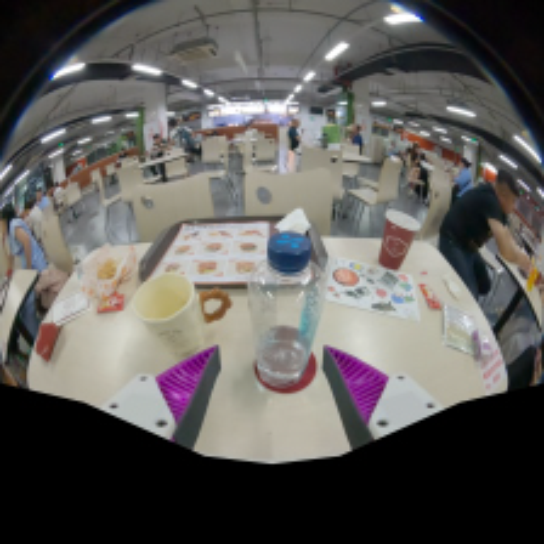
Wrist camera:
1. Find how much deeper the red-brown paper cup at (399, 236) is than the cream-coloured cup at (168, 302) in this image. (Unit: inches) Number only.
3.8
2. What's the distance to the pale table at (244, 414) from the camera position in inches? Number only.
9.0
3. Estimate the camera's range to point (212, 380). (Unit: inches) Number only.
4.5
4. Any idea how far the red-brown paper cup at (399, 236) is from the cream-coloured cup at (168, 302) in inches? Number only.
18.3
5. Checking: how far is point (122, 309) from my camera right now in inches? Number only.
13.9
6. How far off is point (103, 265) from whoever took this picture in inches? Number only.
15.9
